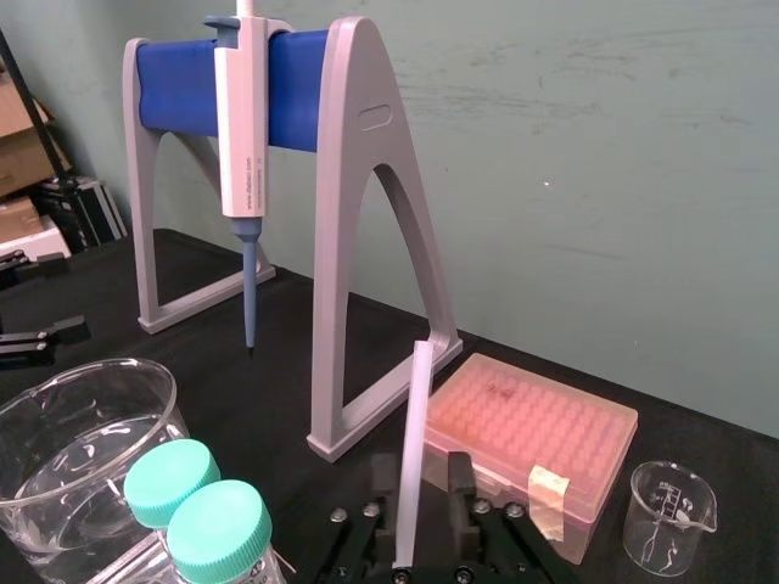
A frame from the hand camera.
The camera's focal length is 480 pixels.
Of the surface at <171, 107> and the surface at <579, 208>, the surface at <579, 208> is lower.
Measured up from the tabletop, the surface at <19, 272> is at 12.6cm.
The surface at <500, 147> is 10.1cm above the tabletop.
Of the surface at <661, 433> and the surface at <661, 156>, the surface at <661, 433> is lower.
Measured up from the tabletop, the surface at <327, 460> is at 0.0cm.
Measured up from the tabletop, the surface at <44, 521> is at 10.3cm.
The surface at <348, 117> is 22.4cm above the tabletop.
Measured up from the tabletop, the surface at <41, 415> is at 10.6cm.
